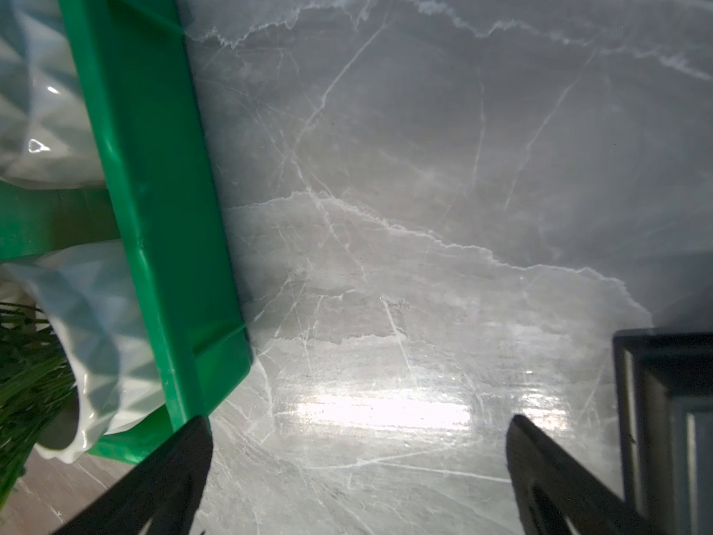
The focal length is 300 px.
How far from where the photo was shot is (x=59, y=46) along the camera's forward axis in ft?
0.367

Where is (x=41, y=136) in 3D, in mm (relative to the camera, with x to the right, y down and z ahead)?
(-124, -48, 118)

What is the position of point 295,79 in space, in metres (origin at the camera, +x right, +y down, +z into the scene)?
(-0.030, -0.088, 0.149)

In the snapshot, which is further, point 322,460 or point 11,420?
point 322,460

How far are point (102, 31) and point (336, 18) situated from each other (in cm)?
9.4

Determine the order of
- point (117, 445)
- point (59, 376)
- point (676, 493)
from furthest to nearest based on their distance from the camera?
point (117, 445) > point (59, 376) > point (676, 493)

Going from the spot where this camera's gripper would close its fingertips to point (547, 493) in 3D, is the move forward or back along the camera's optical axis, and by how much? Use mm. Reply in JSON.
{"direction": "back", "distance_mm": 19}

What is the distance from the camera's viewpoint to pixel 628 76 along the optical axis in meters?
0.108

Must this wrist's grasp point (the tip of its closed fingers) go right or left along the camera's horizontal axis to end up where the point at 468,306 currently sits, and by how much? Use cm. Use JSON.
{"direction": "right", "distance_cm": 5.3}

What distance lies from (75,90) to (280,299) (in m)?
0.123

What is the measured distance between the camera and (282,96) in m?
0.153

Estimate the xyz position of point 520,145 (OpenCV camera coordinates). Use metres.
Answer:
(0.068, -0.047, 0.124)

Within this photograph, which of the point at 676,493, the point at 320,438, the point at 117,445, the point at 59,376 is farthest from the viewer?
the point at 320,438

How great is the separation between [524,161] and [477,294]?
58mm

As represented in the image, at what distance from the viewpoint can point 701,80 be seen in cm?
10.2

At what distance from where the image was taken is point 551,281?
0.131m

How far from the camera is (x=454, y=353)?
0.152m

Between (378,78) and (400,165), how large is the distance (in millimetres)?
38

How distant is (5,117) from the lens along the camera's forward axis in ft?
0.354

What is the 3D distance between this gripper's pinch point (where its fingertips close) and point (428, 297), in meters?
0.074

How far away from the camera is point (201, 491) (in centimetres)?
9.2

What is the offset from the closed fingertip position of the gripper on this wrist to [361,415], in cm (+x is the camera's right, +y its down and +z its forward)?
(0.2, 3.3, 8.3)

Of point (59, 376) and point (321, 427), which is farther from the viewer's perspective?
point (321, 427)

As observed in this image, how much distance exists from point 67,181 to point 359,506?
23.4 centimetres

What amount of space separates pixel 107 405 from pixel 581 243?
0.207 metres

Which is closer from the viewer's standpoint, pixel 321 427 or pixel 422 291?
pixel 422 291

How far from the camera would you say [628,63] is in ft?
0.352
